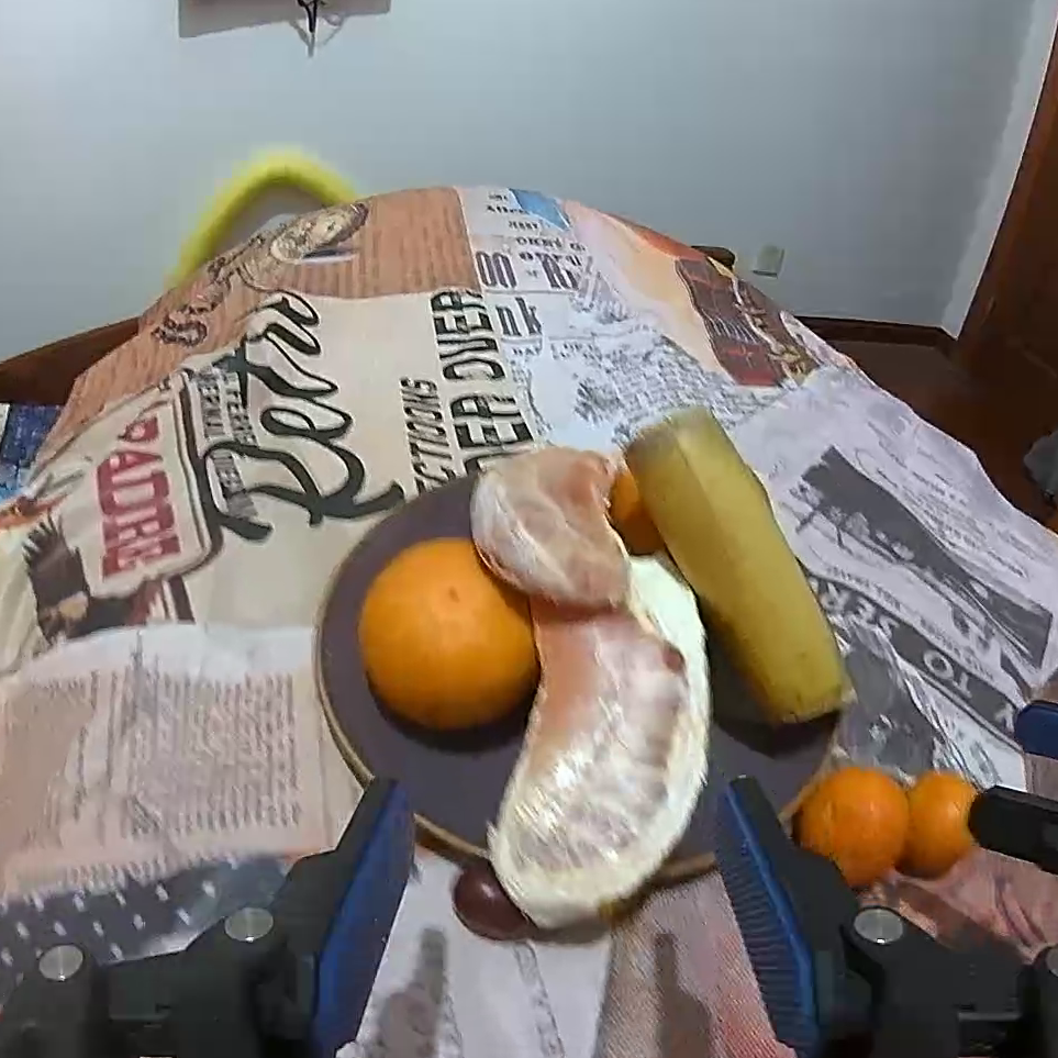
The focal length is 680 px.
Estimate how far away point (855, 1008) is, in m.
0.064
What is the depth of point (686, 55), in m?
1.103
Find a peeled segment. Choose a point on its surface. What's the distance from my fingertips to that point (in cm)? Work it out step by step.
Where the fingertips would meet: pixel (567, 799), depth ≈ 13.1 cm
Peeled segment: pixel (611, 769), depth ≈ 17.8 cm
Forward = object depth − fingertip depth = 17.8 − 13.1 = 4.7 cm
Right of the fingertips ≈ 1.2 cm
Down from the fingertips ≈ 0.4 cm
Distance = √(forward² + right² + down²) = √(4.7² + 1.2² + 0.4²) = 4.9 cm
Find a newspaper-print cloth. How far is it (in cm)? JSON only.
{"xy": [80, 739], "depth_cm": 19.1}
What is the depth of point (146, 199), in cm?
96.5
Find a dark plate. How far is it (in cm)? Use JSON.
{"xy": [453, 775], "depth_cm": 20.8}
